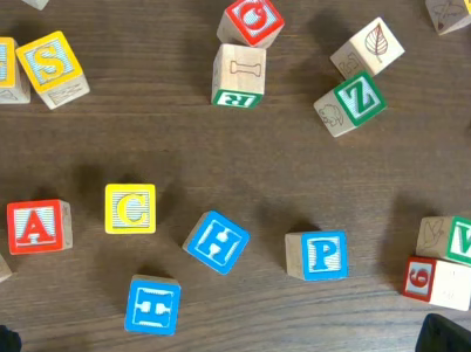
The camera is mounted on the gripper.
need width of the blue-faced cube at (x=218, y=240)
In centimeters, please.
Width-wise, the blue-faced cube at (x=218, y=240) comes in at 3.3 cm.
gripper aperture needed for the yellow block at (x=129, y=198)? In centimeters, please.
The breadth of the yellow block at (x=129, y=198) is about 2.9 cm.
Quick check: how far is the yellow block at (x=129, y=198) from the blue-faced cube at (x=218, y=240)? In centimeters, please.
From the yellow block at (x=129, y=198) to the blue-faced cube at (x=218, y=240) it is 6.0 cm.
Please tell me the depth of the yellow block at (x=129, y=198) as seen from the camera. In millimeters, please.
The yellow block at (x=129, y=198) sits 230 mm from the camera.
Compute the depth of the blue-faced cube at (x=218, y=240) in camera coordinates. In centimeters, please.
In camera coordinates, the blue-faced cube at (x=218, y=240) has a depth of 23.7 cm.
